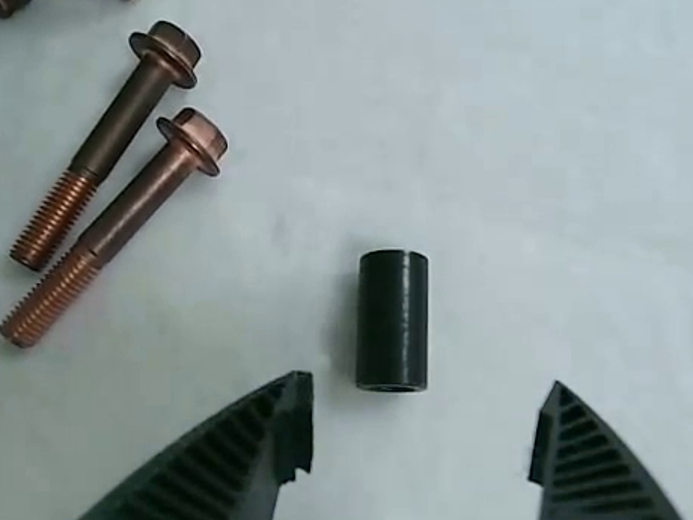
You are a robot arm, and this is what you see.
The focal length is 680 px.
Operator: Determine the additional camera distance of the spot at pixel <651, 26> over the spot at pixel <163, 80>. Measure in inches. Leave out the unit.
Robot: 1.2
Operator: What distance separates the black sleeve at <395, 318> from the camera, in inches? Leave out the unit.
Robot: 6.5
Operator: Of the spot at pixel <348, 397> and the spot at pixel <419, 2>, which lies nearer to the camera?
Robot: spot at pixel <348, 397>
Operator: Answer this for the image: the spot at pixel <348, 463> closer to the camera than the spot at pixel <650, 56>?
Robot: Yes.
